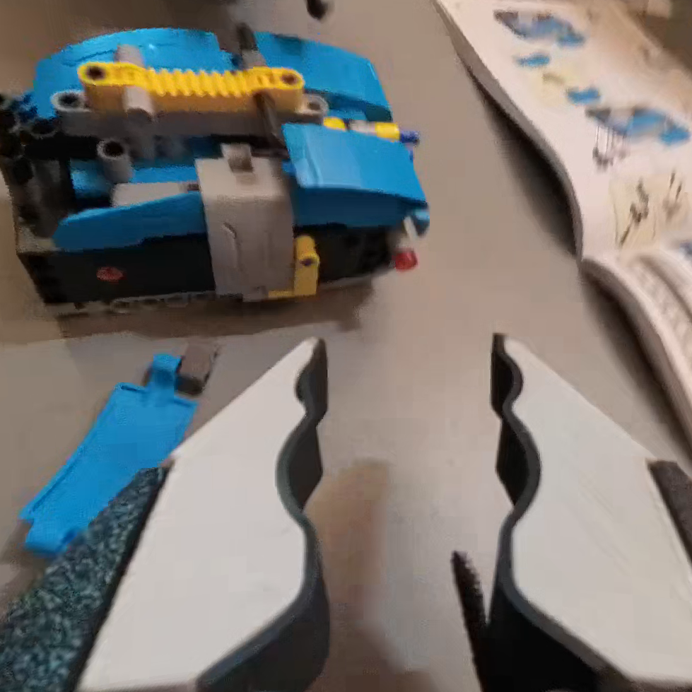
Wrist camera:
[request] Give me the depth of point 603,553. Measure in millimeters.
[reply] Looking through the camera, point 603,553 is about 71 millimeters away.
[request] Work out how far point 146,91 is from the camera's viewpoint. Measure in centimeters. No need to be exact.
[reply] Seen from the camera, point 146,91 lies at a depth of 16 centimeters.
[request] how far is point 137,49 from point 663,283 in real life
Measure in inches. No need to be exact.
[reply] The distance separating point 663,283 and point 137,49 is roughly 8 inches.
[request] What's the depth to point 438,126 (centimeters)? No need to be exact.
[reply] Point 438,126 has a depth from the camera of 27 centimeters.
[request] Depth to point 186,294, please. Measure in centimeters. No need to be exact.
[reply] From where the picture was taken, point 186,294 is about 20 centimeters away.
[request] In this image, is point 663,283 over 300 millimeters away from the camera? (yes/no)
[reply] no
